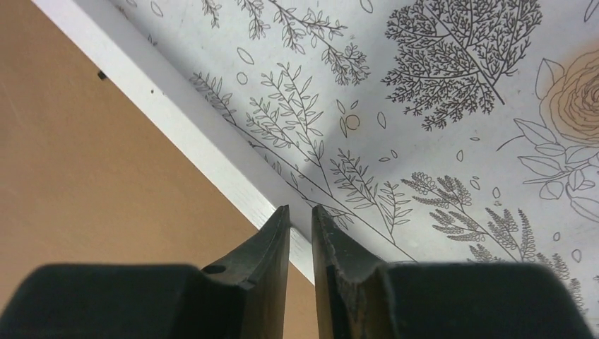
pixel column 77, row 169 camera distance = 0.189 m.
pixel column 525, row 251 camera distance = 0.148 m.
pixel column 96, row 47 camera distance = 0.149 m.
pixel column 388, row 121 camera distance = 0.146 m.
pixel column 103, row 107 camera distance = 0.166 m.
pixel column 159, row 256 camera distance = 0.194 m.
